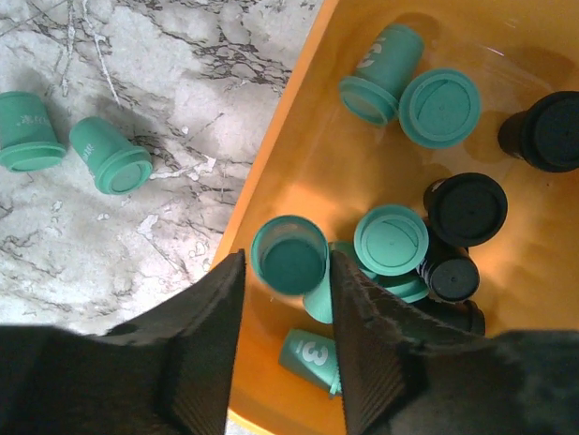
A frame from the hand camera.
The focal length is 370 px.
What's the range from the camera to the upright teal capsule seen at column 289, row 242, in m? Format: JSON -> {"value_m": 0.131}
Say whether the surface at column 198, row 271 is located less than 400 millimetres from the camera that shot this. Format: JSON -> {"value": true}
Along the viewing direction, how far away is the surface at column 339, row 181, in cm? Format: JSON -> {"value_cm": 22.1}
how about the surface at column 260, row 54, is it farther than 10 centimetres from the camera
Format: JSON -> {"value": true}
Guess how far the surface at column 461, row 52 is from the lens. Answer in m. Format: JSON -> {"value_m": 0.197}
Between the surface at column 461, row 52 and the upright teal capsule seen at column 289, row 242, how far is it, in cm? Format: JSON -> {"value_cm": 15.1}
